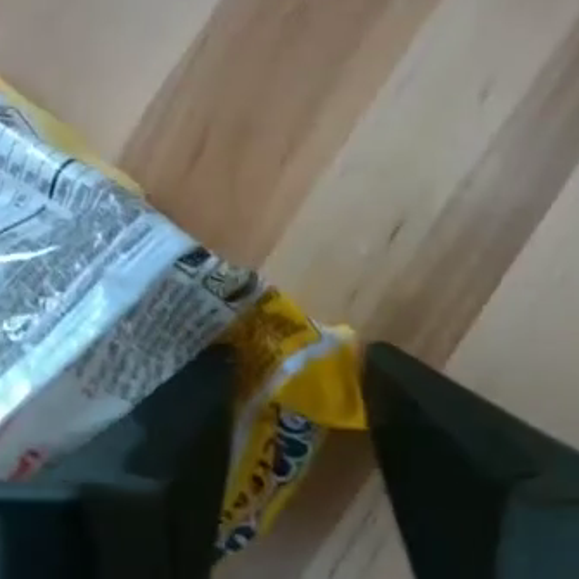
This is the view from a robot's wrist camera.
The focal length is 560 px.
Query: For alignment with the yellow Maruchan packet at column 299, row 400, what lateral step should the arm take in inches? Number only. Use signs: + is right.
Result: -0.1
